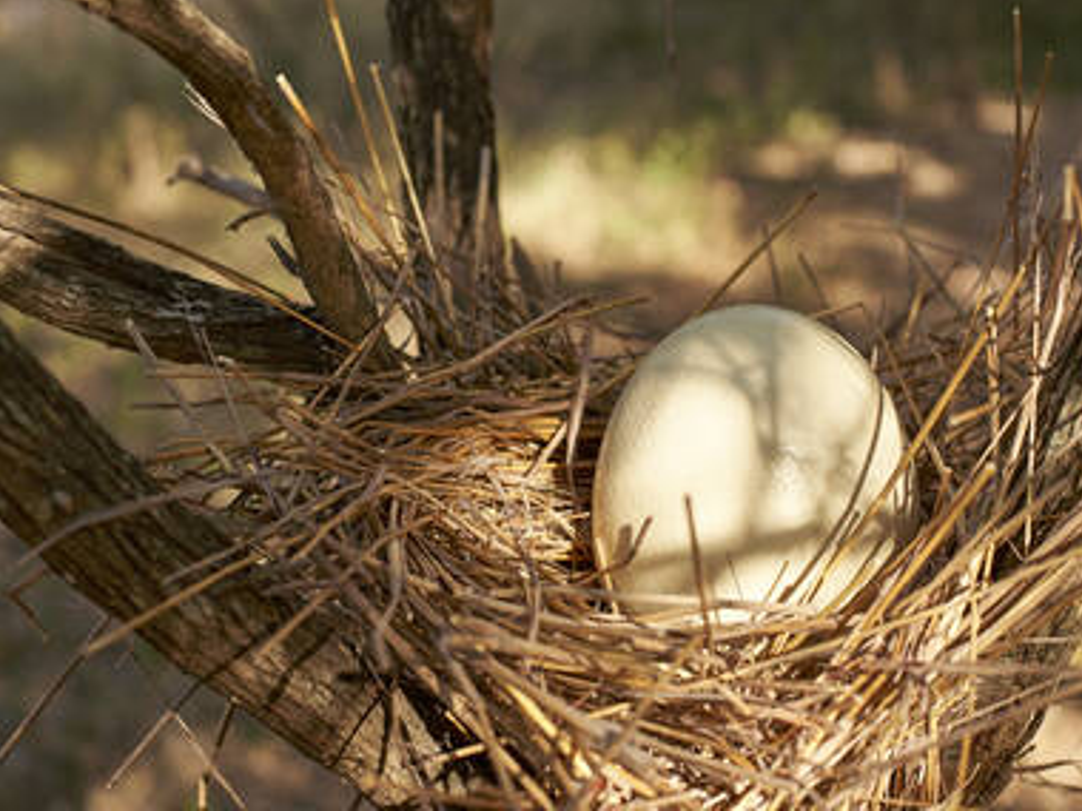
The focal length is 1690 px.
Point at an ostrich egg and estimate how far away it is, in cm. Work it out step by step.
Pixel: (747, 468)
Endpoints: (605, 573), (875, 377)
Size in pixels = sqrt((875 - 605)^2 + (573 - 377)^2) = 334 px
True size ≈ 14.0 cm
Depth = focal length * true size / size in pixels = 1690 * 14.0 / 334 = 70.8 cm
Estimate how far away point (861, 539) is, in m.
0.69
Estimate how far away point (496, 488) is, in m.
0.74
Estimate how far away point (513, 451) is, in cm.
77.0
